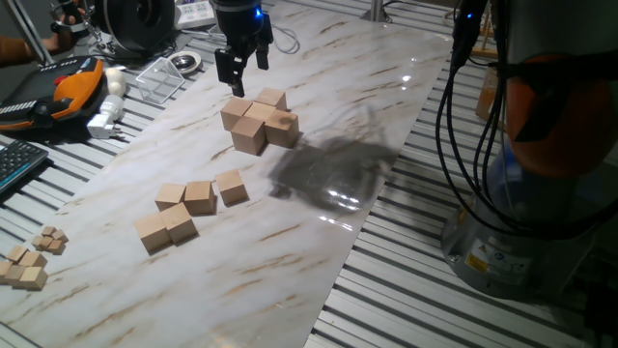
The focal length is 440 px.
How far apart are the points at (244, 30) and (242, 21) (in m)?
0.015
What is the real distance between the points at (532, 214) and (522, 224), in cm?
2.1
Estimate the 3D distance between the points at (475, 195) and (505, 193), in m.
0.053
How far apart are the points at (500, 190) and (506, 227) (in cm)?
5.6
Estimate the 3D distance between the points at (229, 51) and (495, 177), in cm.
46.8
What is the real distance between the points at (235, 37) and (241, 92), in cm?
10.4
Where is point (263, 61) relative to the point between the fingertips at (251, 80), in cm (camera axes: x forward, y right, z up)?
1.2, 2.1, 4.0
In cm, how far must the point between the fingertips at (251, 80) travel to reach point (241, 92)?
5.0
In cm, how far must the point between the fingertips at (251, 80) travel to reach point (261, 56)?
5.1
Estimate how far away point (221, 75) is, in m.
0.761
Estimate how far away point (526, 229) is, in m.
0.661
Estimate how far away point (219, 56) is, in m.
0.733
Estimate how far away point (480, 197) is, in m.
0.703
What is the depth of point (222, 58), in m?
0.733
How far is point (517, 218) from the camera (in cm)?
66.1
